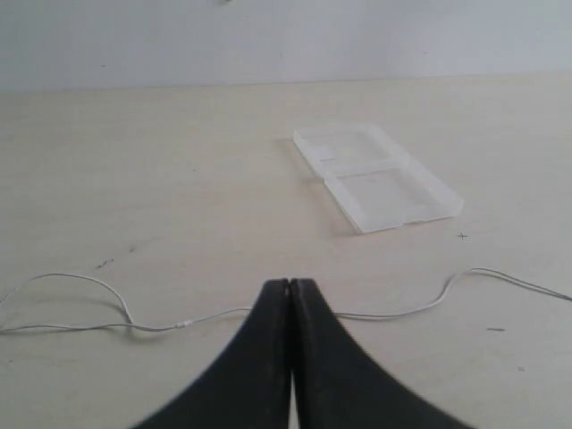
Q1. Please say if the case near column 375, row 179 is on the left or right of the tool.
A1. Right.

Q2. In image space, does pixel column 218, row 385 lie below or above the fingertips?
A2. Below.

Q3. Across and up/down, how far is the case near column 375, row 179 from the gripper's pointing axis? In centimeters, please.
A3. Right by 10 centimeters, down by 8 centimeters.

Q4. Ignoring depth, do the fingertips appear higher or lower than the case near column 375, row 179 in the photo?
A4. Lower.

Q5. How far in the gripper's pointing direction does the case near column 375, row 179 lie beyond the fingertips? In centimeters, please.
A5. 36 centimeters.

